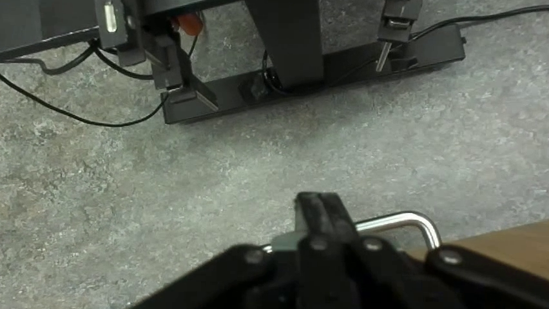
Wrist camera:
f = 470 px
Taking depth into account, the point at (129, 95) and the grey floor @ (227, 188) are 12.9 inches apart.
The image puts the grey floor @ (227, 188) at a depth of 41.2 inches.
In the depth comparison of the point at (383, 31) and the point at (460, 68), the closer one is the point at (383, 31).
